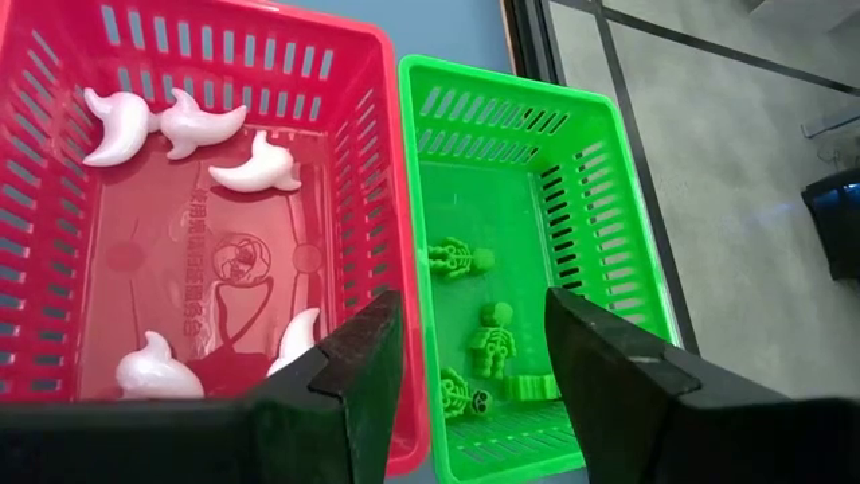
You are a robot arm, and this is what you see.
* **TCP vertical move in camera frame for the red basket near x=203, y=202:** up
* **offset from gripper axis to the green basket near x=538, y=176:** right: 5 cm, up: 1 cm
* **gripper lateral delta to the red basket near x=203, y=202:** left: 10 cm
